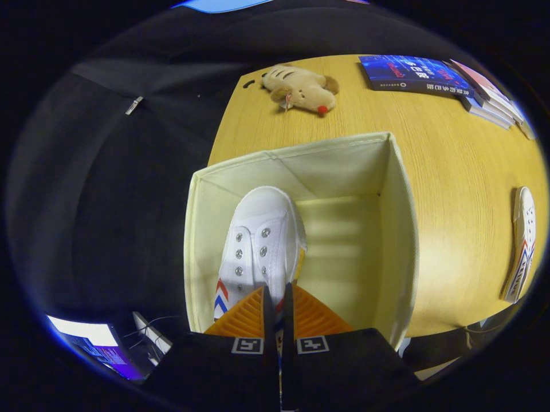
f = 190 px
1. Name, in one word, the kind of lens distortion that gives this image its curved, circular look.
Fisheye
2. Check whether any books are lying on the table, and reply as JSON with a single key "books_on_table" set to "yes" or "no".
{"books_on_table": "yes"}
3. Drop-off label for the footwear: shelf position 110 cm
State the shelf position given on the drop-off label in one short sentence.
The shelf position is 110 cm.
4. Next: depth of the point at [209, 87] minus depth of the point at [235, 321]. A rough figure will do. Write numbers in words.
Fifty-five centimetres
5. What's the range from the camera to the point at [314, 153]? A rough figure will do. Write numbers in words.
Fifteen centimetres
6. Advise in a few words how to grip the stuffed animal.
Squeeze its soft body gently.
